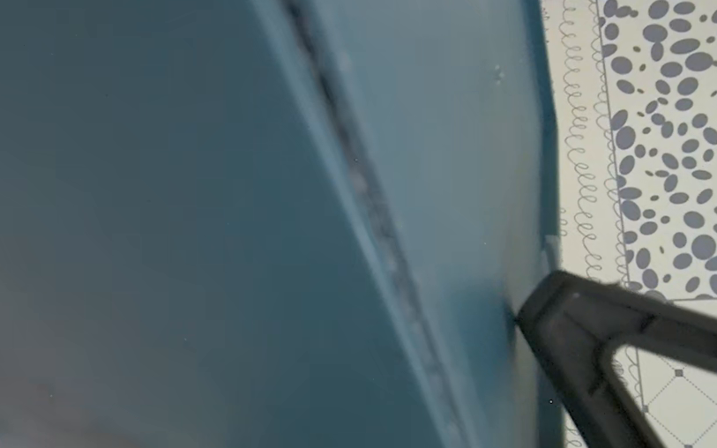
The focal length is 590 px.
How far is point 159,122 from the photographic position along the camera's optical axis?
0.152 feet

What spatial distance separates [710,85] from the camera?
2.093 ft

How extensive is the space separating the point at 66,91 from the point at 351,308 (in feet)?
0.104

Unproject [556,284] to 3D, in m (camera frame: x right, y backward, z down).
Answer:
(0.040, -0.137, 0.012)

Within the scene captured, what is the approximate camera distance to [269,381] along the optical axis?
0.225ft

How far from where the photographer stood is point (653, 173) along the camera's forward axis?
63.5 centimetres

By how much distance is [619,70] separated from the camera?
674 mm

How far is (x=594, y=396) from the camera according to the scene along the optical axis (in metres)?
0.128

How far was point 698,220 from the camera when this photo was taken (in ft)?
2.000

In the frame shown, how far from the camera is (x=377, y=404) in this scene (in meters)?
0.068

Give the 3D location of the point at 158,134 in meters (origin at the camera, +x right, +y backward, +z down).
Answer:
(-0.017, -0.047, -0.007)

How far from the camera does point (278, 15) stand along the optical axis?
42 millimetres

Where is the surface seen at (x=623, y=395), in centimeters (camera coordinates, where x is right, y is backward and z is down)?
(5.0, -12.7, 3.2)
